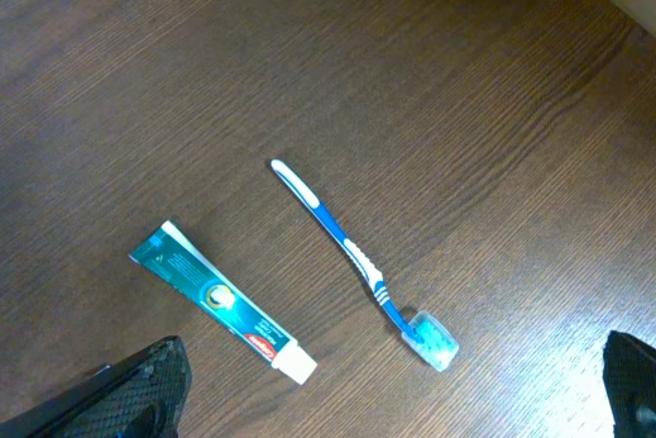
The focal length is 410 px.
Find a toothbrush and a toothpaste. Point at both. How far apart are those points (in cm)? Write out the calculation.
Toothbrush: pixel (426, 334), depth ~ 27.2 cm
Toothpaste: pixel (167, 253), depth ~ 27.6 cm
Gap in the image plane ~ 18.3 cm
Depth gap = 27.6 - 27.2 = 0.4 cm
Distance = sqrt(gap in the image plane**2 + depth gap**2) = sqrt(18.3**2 + 0.4**2) = 18.3 cm
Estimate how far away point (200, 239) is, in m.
0.292
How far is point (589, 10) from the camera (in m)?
0.365
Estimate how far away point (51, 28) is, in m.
0.329
